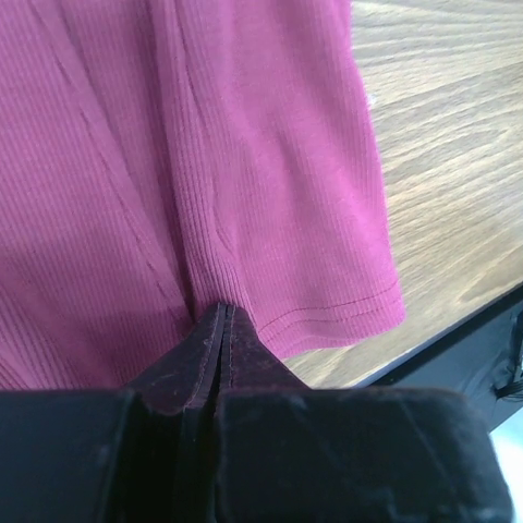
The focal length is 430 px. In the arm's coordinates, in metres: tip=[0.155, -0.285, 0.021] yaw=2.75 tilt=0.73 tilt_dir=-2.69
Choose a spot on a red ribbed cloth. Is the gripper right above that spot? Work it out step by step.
Red ribbed cloth: pixel (116, 166)
Where the gripper would land: (218, 306)
Offset right in the image ~ -0.032 m
Offset up in the image ~ 0.053 m
Image right, in the arm's axes = (cos(yaw), sin(yaw)) = (cos(2.75), sin(2.75)) = (-0.924, 0.382)
Image up, in the arm's axes = (-sin(yaw), cos(yaw)) = (-0.382, -0.924)
Move = offset right * image right + offset up * image up = -0.032 * (-0.924, 0.382) + 0.053 * (-0.382, -0.924) = (0.009, -0.061) m
Goal = tip + move = (0.155, -0.285) + (0.009, -0.061) = (0.164, -0.346) m
Distance to move = sqrt(0.009**2 + (-0.061)**2) = 0.062 m
Lined up (within 0.02 m)? 0.062 >= 0.02, so no
